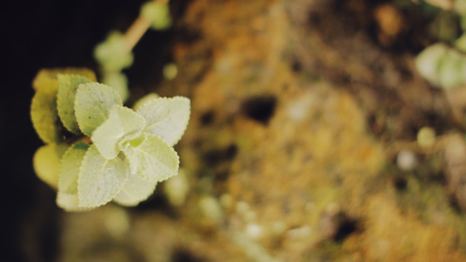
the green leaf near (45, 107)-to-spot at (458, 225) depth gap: 4.7 centimetres
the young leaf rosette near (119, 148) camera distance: 8.9 centimetres
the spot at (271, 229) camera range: 14.3 centimetres
